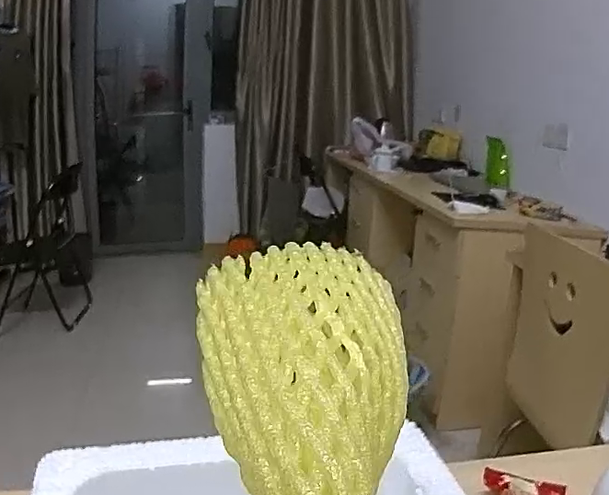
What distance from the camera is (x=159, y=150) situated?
353.3cm

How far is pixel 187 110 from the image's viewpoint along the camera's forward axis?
3501 millimetres

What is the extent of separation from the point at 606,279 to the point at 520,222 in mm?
774

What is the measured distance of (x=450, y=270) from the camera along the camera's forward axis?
5.446 feet

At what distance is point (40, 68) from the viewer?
306.9 centimetres

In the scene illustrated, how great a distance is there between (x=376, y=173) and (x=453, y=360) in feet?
3.41

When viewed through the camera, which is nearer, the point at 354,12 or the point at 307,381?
the point at 307,381

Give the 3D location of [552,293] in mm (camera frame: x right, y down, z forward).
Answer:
(479, 72, 1027)

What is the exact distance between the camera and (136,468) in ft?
0.69

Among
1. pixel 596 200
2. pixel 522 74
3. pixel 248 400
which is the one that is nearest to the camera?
pixel 248 400

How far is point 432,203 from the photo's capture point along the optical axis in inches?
70.36

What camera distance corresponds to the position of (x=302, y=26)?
3317mm

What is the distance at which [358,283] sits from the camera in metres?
0.14

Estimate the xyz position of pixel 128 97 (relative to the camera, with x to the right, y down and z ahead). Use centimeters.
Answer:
(-109.6, -99.9, 341.7)

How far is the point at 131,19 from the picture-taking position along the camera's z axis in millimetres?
3295

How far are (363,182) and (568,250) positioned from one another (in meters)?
1.67

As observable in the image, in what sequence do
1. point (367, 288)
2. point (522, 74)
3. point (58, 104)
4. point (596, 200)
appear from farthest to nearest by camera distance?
point (58, 104)
point (522, 74)
point (596, 200)
point (367, 288)

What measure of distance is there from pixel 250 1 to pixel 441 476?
3.47 m

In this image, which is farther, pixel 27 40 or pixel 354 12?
pixel 354 12

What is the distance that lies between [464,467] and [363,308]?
15.25 inches

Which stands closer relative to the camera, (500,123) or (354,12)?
(500,123)

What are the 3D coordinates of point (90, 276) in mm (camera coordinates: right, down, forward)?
(-1255, 127, 3188)

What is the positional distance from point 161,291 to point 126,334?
21.91 inches
